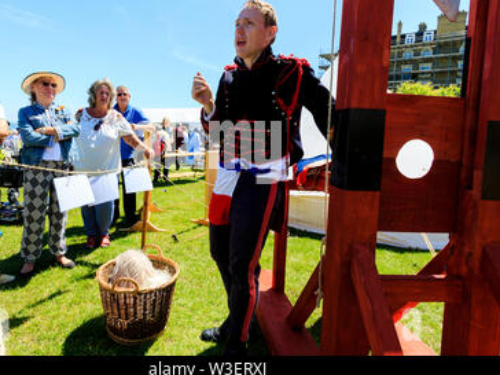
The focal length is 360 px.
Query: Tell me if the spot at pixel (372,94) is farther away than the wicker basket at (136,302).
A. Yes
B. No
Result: B
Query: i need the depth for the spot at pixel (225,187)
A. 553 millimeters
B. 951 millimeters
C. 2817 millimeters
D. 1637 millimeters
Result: D
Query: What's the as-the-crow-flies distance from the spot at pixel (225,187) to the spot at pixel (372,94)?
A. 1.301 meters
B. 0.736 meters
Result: B
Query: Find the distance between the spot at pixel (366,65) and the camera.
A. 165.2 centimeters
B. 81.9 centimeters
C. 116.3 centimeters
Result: C
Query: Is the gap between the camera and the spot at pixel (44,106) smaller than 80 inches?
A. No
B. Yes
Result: A
